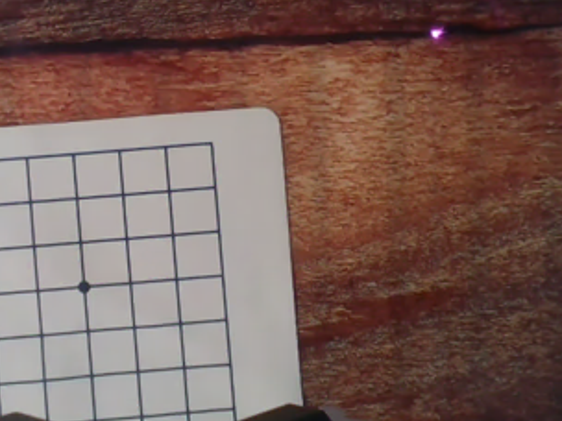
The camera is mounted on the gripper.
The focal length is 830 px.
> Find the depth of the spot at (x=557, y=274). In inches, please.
Maybe 17.9 inches.
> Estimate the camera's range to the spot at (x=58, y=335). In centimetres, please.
41.4 centimetres from the camera.
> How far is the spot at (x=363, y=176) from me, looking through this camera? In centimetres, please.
Its depth is about 43.7 centimetres.
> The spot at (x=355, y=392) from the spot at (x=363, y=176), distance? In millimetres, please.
Estimated: 111 millimetres.
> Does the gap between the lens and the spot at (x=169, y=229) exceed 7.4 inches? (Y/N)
Y.
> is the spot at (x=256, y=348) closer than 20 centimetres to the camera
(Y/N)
N.
